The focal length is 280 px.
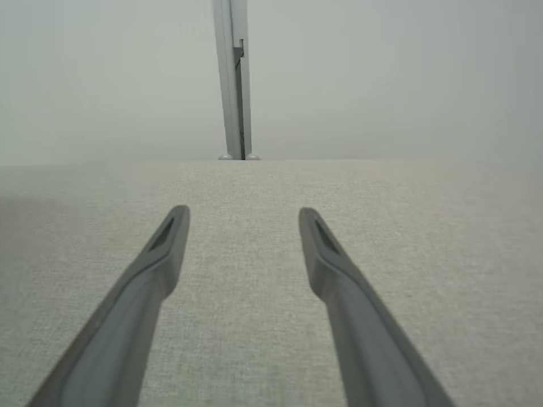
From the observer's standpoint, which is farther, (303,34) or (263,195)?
(303,34)

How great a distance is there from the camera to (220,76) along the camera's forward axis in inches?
23.65

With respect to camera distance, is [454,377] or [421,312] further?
[421,312]

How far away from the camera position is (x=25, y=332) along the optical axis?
6.57 inches

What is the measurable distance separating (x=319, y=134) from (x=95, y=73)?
544 mm

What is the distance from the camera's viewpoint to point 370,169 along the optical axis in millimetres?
373

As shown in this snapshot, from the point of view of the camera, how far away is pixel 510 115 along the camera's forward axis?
0.628 m

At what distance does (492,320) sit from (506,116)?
63.7cm

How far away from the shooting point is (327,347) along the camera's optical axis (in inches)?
6.65

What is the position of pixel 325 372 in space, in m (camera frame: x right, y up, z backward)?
(0.030, -0.095, -0.158)

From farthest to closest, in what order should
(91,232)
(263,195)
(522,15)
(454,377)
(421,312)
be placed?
(522,15) → (263,195) → (91,232) → (421,312) → (454,377)

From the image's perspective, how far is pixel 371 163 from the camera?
39.1cm

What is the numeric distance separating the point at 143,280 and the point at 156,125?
678 mm

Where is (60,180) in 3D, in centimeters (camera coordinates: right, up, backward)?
(-29.0, 3.2, -35.4)

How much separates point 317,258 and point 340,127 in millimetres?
622

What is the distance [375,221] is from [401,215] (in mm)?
30

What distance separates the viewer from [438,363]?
164mm

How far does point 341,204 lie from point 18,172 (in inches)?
18.71

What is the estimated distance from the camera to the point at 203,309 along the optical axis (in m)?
0.186

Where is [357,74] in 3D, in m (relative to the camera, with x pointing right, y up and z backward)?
(0.181, 0.272, -0.593)

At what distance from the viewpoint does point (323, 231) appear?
0.092 m

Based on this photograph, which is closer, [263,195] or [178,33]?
[263,195]

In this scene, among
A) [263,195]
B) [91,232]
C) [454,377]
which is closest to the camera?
[454,377]
